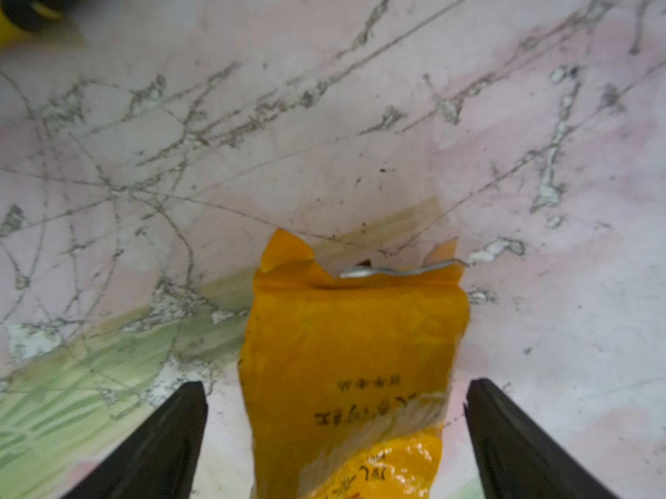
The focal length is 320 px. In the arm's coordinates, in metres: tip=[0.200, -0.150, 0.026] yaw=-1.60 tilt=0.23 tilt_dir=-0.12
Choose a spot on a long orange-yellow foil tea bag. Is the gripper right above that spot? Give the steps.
Long orange-yellow foil tea bag: pixel (349, 349)
Where the gripper would land: (336, 398)
Error right in the picture: about 0.003 m
Error up in the picture: about 0.026 m
Picture right, in the arm's axes = (cos(yaw), sin(yaw)) = (cos(-1.60), sin(-1.60)) = (-0.029, -1.000)
Picture up, in the arm's axes = (-sin(yaw), cos(yaw)) = (1.000, -0.029)
Move = error right * picture right + error up * picture up = 0.003 * (-0.029, -1.000) + 0.026 * (1.000, -0.029) = (0.026, -0.004) m
Goal = tip + move = (0.200, -0.150) + (0.026, -0.004) = (0.226, -0.154) m
Distance to move = sqrt(0.026^2 + (-0.004)^2) = 0.026 m
Lined up (within 0.02 m)? 0.026 >= 0.02, so no
